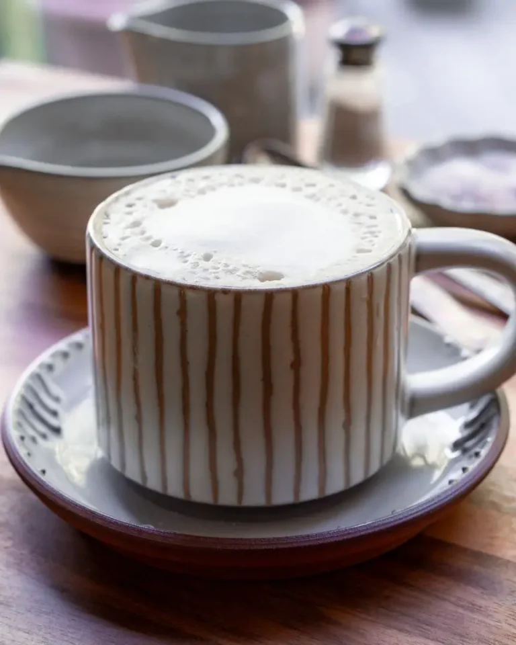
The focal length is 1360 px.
The milk foam is less than 20 inches from camera, true? Return a boolean. -> True
Find the depth of point <287, 470>. -> 15.1 inches.
What's farther from the viewpoint: point <111, 359> or the glass salt shaker? -> The glass salt shaker.
Is it the case that point <285, 321> is closer to the camera than the shaker metal lid? Return a boolean. -> True
How far away does point <289, 310> sit from the point where this was shot? -> 14.3 inches.
Based on this photo, what's the distance between the milk foam near <250, 228> and the glass salt shaker near <355, 106>? -> 10.1 inches.
